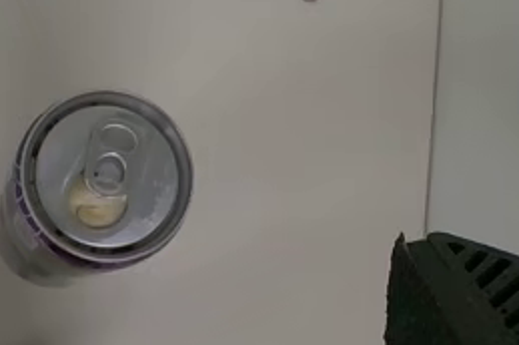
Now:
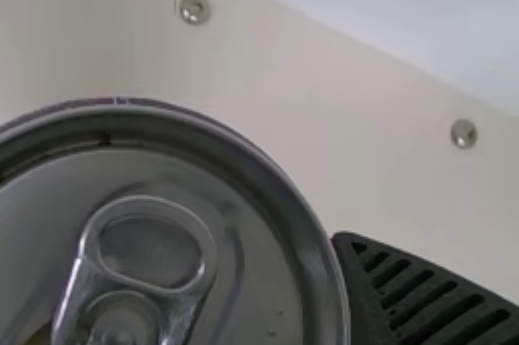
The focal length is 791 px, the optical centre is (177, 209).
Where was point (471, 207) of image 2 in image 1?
[329, 48]
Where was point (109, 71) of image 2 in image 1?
out of view
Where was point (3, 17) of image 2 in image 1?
out of view
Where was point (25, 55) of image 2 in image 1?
out of view
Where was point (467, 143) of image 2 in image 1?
out of view
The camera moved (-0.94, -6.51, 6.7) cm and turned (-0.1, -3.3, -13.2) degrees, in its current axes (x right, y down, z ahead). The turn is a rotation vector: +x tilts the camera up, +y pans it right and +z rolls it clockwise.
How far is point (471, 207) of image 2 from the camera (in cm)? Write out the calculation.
Match in image 1: (329, 48)
Lens distortion: small
Without the rotation = (329, 48) rotated by (0.1, 3.3, 13.2) degrees = (410, 89)
Parallax in y = 89 - 207 = -118 px
Pixels from centre = 89 - 209 = -120 px
Depth = (focal length * move down - pixels from centre * move ahead) / parallax = (791 * (-6.51) - (-120) * 6.7) / (-118) = (-5149.41 - (-804)) / (-118) = -4345.41 / (-118) = 36.8 cm
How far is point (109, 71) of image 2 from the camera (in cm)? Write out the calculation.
Match in image 1: out of view, so can't triangulate
Depth by eye: about 33.0 cm
